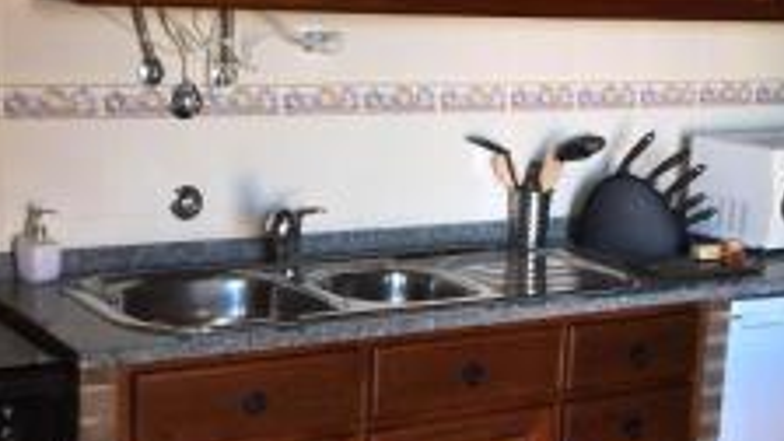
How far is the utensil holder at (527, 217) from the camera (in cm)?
336.7
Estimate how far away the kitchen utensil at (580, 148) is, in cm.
332.9
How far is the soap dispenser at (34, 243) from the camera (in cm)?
277.7
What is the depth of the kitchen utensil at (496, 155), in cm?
332.6
